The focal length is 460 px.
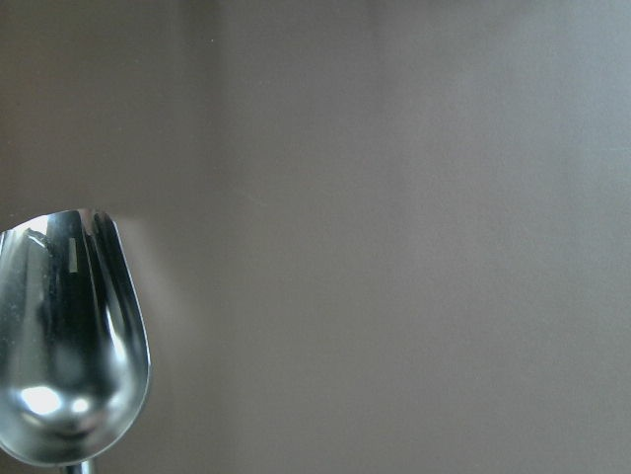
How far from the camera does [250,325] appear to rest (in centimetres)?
29.9

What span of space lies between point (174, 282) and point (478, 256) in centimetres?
20.2

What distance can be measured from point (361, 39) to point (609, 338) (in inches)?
10.27

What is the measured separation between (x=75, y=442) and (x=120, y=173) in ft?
0.531

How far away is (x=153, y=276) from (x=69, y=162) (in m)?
0.091

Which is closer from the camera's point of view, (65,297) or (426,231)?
(65,297)

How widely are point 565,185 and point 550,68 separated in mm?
79

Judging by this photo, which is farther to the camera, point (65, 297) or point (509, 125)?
point (509, 125)

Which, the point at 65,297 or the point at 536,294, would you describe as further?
the point at 536,294

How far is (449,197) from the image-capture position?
30.3 cm

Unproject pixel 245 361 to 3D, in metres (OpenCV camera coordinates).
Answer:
(-0.047, 0.083, 0.299)

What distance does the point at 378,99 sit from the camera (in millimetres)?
301

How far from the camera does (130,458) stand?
11.66 inches

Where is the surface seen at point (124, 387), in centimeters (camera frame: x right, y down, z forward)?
(-11.5, 9.1, 27.2)

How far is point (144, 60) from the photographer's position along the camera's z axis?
0.966 feet

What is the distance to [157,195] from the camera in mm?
296

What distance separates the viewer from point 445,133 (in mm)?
303

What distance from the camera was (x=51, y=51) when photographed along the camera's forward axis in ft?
0.959

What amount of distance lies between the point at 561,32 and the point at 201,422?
1.156 ft

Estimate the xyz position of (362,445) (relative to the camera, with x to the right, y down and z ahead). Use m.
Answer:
(0.030, 0.139, 0.303)

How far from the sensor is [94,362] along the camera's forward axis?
0.881 feet
